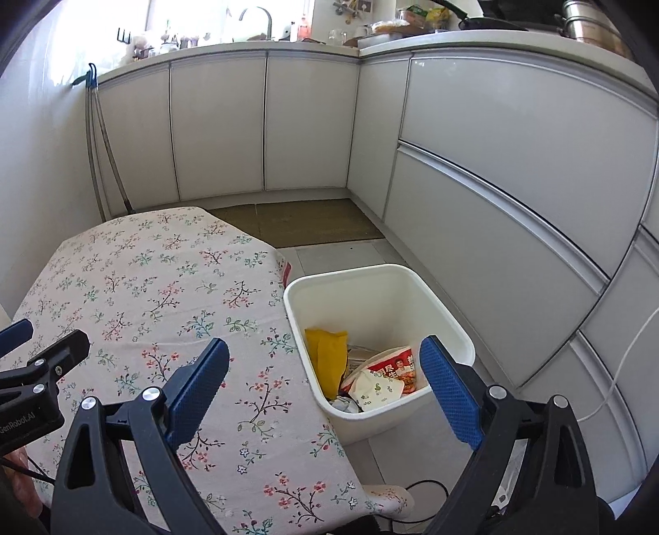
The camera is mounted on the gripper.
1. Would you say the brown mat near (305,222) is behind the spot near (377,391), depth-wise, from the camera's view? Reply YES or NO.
YES
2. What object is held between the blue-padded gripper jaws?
Nothing, they are empty
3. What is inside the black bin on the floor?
The bin is white, with packaging trash inside
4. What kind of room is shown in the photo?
A kitchen
